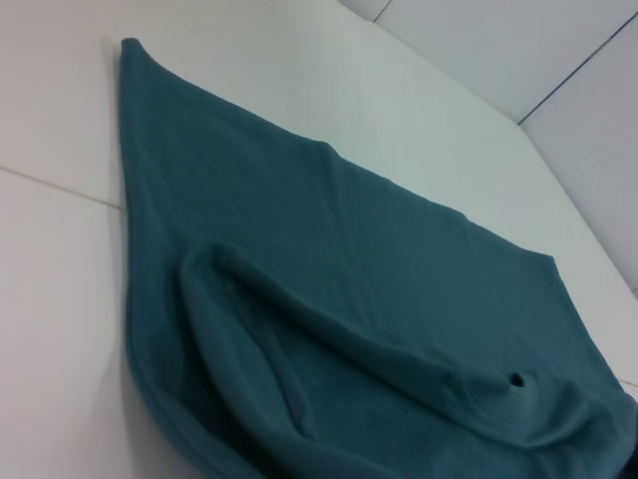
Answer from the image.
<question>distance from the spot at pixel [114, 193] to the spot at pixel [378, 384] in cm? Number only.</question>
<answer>18.7</answer>
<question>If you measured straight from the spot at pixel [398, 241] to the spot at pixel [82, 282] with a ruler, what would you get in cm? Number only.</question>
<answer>29.0</answer>
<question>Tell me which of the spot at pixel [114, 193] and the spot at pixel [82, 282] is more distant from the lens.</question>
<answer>spot at pixel [114, 193]</answer>
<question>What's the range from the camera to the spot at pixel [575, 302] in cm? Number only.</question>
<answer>70.3</answer>
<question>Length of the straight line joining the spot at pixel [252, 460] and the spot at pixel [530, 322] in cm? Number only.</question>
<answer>38.1</answer>
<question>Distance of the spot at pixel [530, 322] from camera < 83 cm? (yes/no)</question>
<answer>yes</answer>
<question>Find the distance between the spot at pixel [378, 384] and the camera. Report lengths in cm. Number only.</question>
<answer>36.4</answer>
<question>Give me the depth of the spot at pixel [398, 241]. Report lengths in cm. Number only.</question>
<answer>50.6</answer>
